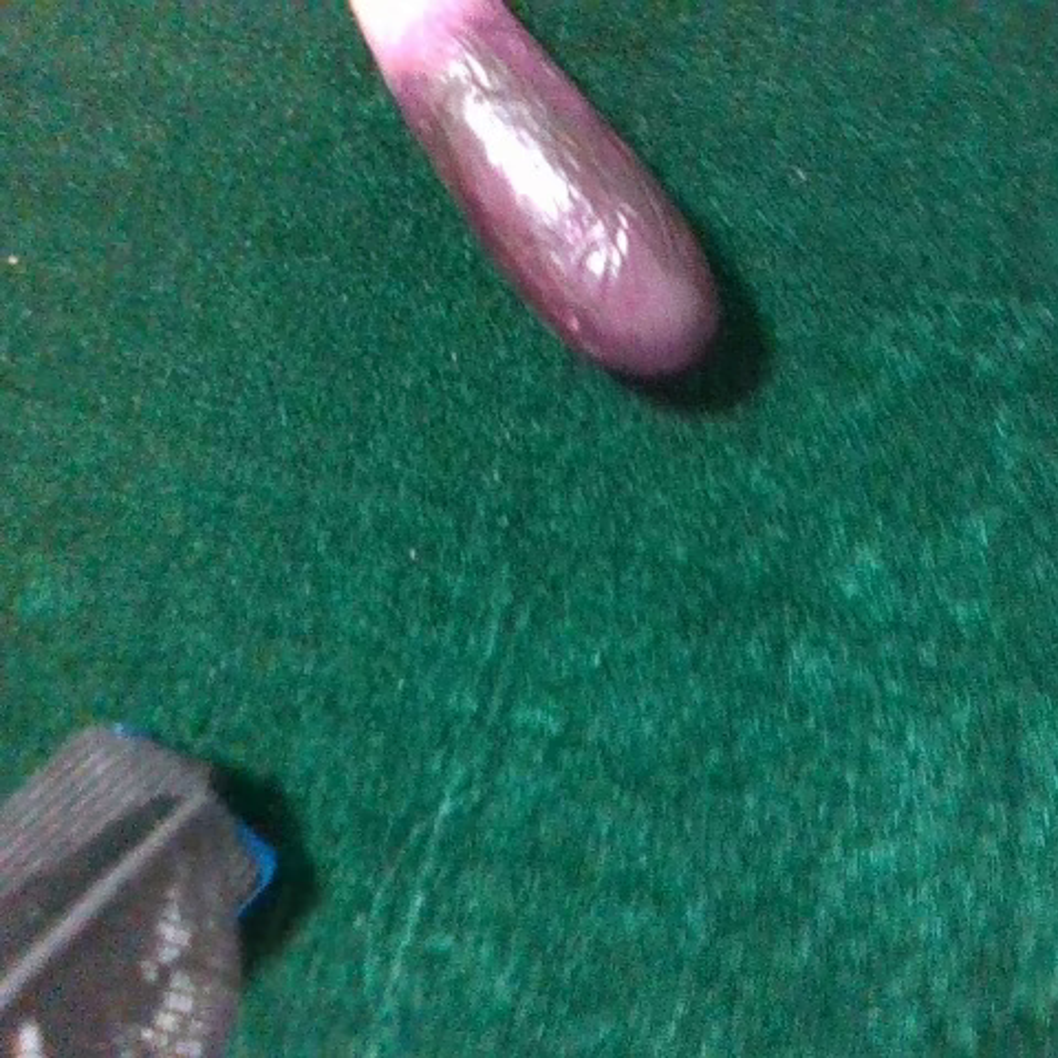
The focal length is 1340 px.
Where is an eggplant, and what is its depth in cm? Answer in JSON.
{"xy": [545, 197], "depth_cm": 31.3}
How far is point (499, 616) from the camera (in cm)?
34.2
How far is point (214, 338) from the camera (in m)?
0.351
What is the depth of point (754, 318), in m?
0.352
